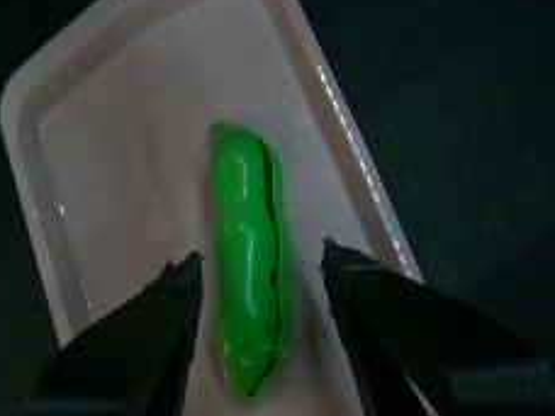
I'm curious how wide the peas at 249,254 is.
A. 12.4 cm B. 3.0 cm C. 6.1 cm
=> B. 3.0 cm
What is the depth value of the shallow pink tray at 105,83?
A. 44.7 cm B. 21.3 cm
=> B. 21.3 cm
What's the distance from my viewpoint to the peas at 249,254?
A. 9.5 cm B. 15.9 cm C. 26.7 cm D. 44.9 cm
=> B. 15.9 cm
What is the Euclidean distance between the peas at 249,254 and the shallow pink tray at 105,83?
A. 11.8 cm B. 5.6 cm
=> A. 11.8 cm
